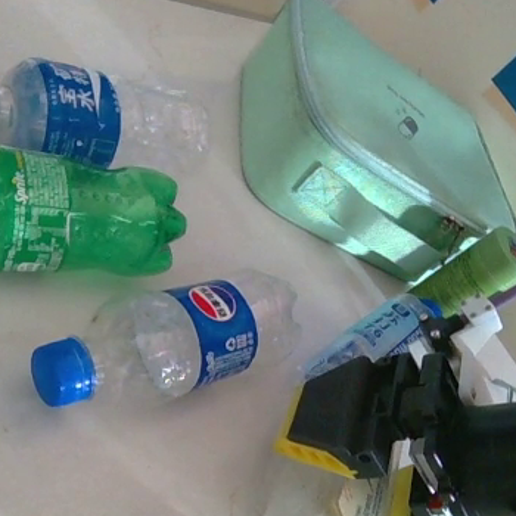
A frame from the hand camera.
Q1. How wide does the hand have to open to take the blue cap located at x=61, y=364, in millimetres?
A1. 27 millimetres

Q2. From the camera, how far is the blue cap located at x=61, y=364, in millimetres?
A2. 260 millimetres

